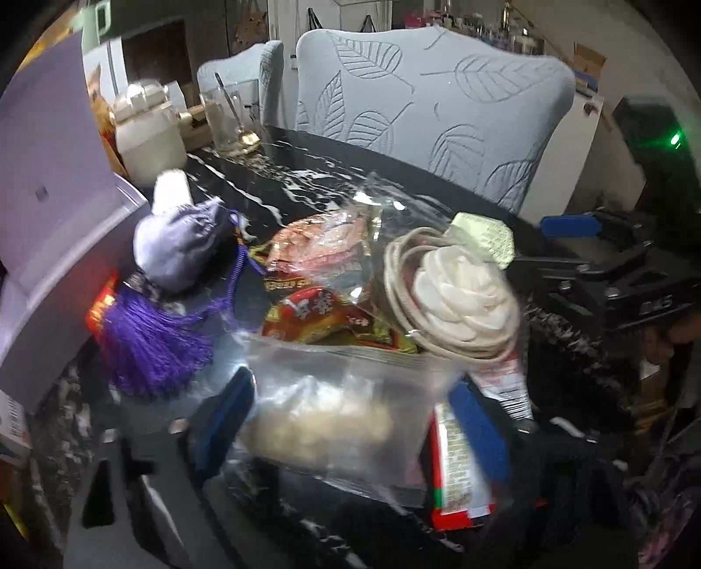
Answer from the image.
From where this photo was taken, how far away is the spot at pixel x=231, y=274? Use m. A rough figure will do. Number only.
0.18
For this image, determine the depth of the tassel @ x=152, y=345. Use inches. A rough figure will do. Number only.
5
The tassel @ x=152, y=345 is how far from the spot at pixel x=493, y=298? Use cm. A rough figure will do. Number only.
18
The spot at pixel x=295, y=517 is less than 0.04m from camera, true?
No.
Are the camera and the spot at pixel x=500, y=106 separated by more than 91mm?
Yes.
